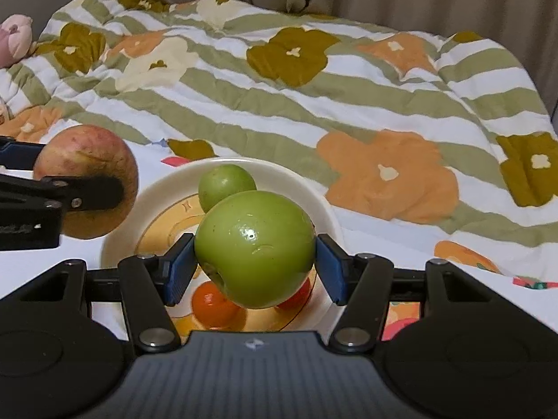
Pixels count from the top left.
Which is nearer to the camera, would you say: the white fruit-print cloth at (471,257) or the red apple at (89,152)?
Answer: red apple
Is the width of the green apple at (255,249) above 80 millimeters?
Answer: No.
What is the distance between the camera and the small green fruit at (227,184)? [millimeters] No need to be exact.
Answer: 283
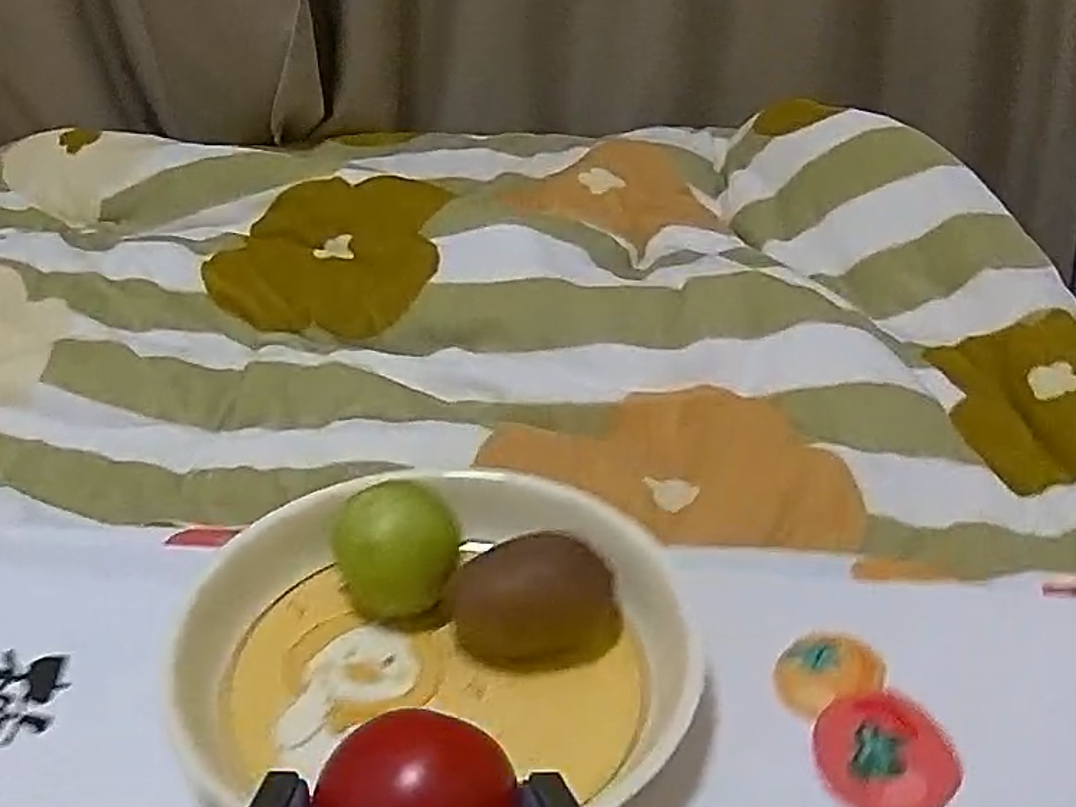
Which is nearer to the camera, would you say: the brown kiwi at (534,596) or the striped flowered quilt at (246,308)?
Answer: brown kiwi
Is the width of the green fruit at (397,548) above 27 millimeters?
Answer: Yes.
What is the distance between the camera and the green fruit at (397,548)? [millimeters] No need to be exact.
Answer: 417
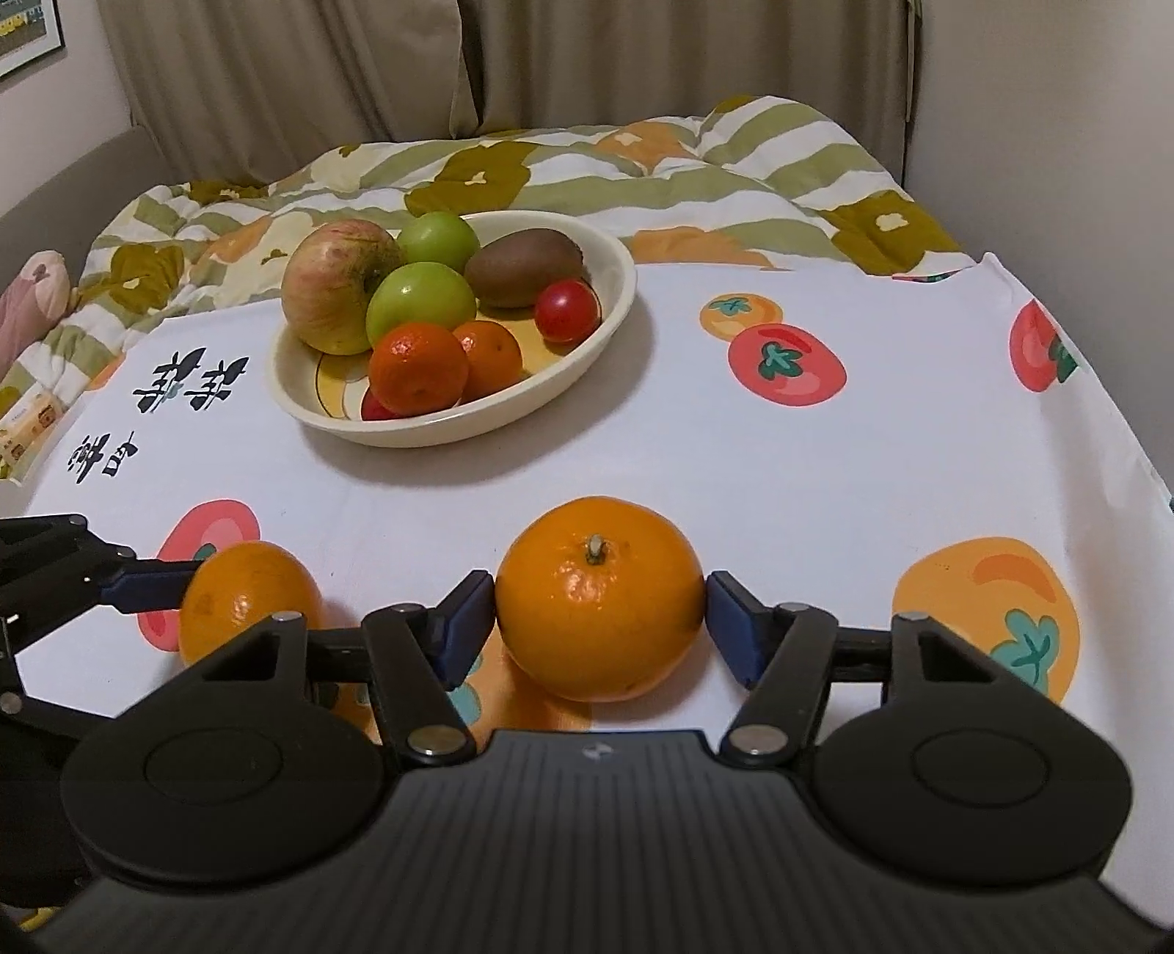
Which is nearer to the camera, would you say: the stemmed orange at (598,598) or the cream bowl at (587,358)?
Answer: stemmed orange
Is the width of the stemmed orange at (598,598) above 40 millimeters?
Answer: Yes.
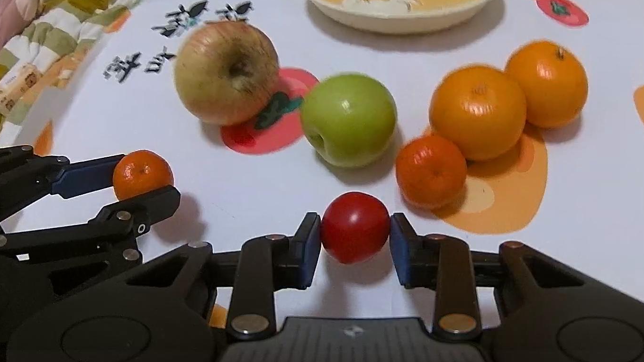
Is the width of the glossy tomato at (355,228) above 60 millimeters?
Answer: No.
